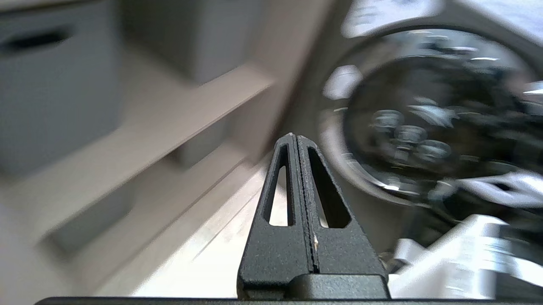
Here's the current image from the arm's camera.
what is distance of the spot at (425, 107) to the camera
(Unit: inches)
27.6 inches.
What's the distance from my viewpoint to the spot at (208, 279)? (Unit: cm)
89.7 centimeters.
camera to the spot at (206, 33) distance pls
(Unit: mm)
644 millimeters.
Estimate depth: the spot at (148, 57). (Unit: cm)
78.6 centimeters.
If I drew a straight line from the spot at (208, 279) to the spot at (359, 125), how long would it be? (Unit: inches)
27.1 inches.
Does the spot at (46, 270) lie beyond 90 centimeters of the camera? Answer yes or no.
No.
